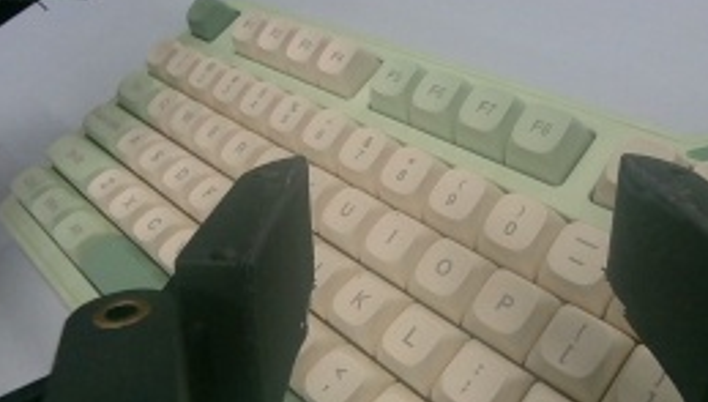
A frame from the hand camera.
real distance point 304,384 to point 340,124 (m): 0.083
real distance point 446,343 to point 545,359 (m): 0.023
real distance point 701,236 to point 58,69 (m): 0.385
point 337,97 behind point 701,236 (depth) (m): 0.140
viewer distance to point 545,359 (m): 0.126
